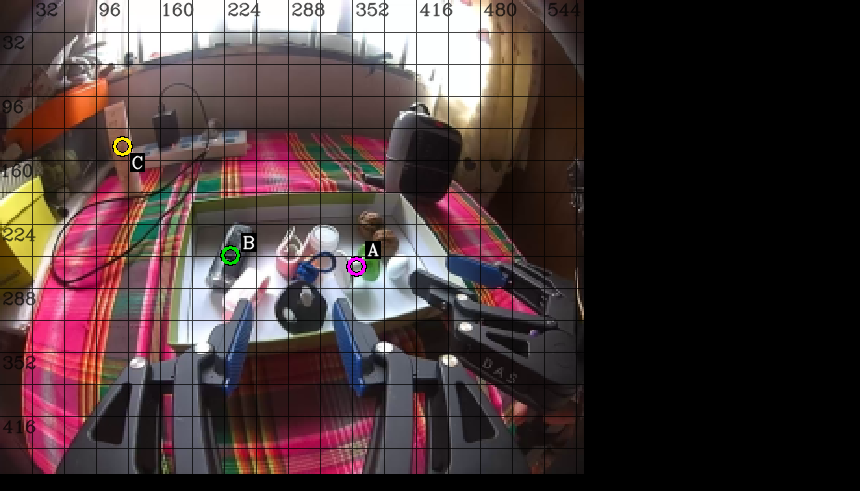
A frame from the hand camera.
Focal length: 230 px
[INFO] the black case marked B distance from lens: 18 cm
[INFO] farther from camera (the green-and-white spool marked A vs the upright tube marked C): The upright tube
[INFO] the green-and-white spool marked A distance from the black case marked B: 10 cm
